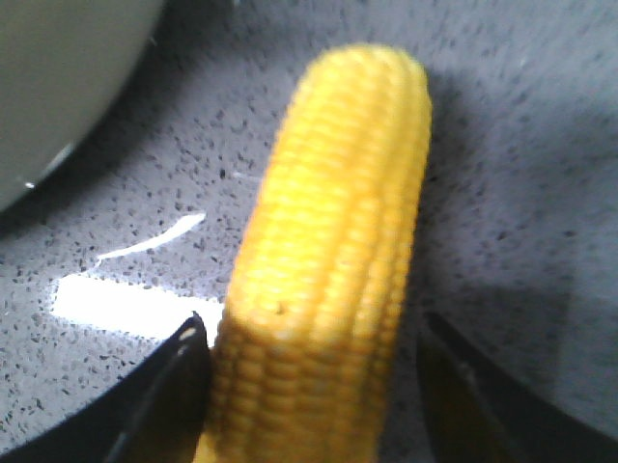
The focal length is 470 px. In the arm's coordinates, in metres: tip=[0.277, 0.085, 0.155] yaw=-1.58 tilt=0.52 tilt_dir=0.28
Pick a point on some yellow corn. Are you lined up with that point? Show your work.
Yellow corn: at (303, 351)
Going straight down, the gripper lands at: (315, 349)
Offset right in the picture ≈ -0.001 m
Offset up in the picture ≈ 0.002 m
Picture right, in the arm's axes = (cos(yaw), sin(yaw)) = (cos(-1.58), sin(-1.58)) = (-0.009, -1.000)
Picture up, in the arm's axes = (-sin(yaw), cos(yaw)) = (1.000, -0.009)
Move = offset right × picture right + offset up × picture up = -0.001 × (-0.009, -1.000) + 0.002 × (1.000, -0.009) = (0.002, 0.001) m
Goal = tip + move = (0.277, 0.085) + (0.002, 0.001) = (0.279, 0.086) m
Length of the move = √(0.002² + 0.001²) = 0.002 m
Lined up (within 0.02 m)? 0.002 < 0.02, so yes
